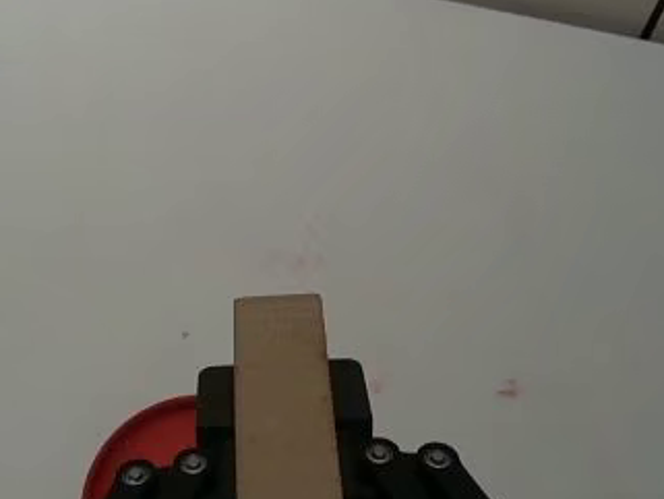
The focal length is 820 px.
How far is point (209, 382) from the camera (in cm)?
16.0
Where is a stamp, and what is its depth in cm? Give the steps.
Pixel: (284, 355)
Endpoints: (235, 427), (334, 422)
Apparent size = sqrt((334 - 235)**2 + (427 - 422)**2) = 99 px
Real size ~ 1.8 cm
Depth = focal length * real size / apparent size = 820 * 1.8 / 99 = 14.9 cm
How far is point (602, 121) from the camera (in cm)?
36.0
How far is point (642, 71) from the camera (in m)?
0.382
